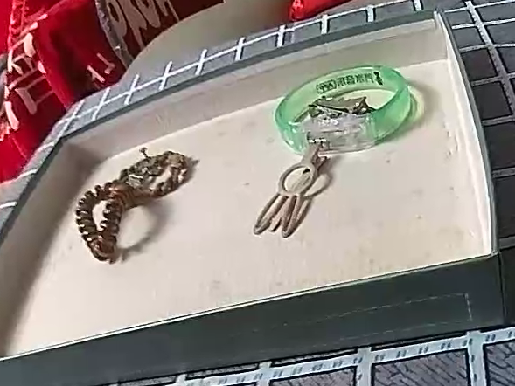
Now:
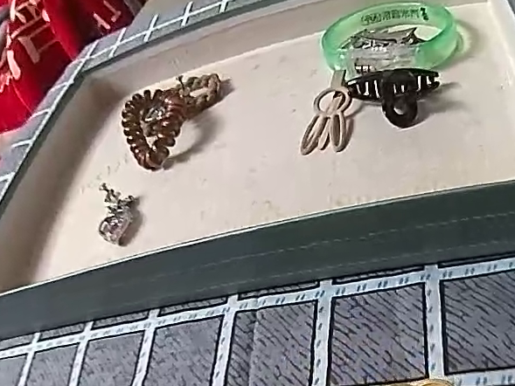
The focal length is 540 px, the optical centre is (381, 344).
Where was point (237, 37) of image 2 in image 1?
[209, 101]
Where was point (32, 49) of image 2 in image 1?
[30, 100]
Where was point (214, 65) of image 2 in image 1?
[185, 131]
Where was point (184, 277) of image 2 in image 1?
[139, 355]
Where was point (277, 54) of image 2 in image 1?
[244, 120]
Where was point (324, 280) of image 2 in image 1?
[264, 362]
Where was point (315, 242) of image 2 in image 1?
[246, 329]
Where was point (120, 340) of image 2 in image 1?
out of view
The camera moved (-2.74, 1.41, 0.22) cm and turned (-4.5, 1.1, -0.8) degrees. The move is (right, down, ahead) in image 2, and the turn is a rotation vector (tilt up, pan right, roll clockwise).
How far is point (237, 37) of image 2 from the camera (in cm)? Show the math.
In image 1: (209, 101)
Lens distortion: too large to triangulate
Depth: about 30.2 cm
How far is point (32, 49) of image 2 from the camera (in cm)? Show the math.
In image 1: (30, 100)
Lens distortion: too large to triangulate
Depth: about 67.4 cm
